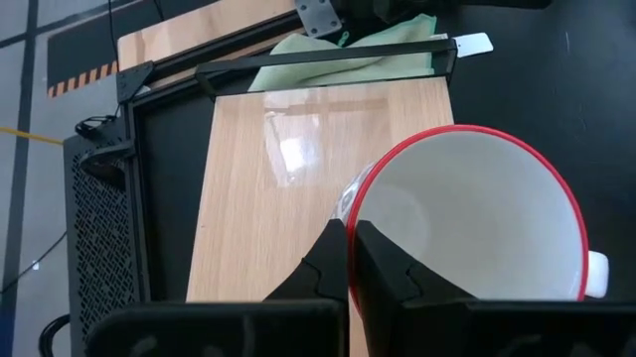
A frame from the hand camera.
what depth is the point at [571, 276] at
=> The camera is 11.1 cm from the point at [571, 276].
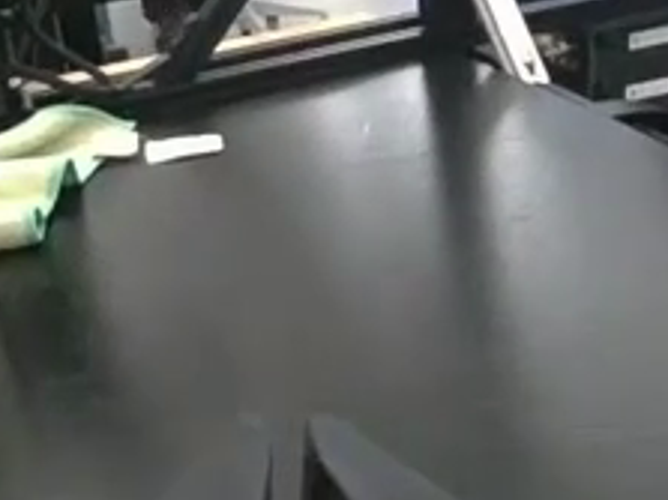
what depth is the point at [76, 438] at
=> The camera is 36.8 cm from the point at [76, 438].
